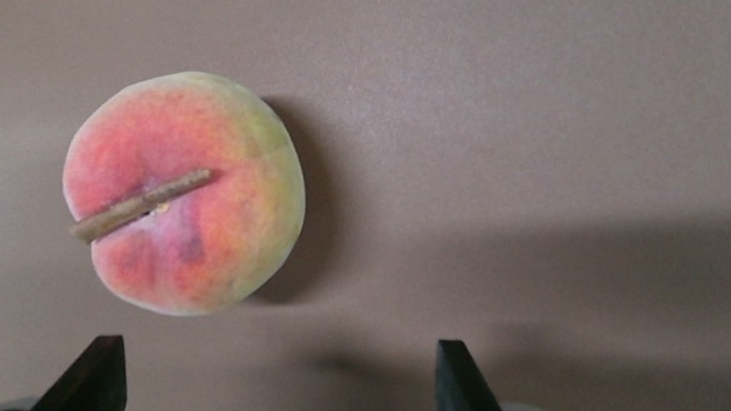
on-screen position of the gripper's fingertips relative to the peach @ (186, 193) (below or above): below
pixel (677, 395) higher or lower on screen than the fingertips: lower
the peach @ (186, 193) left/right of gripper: left
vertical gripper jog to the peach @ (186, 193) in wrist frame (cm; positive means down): -4.9
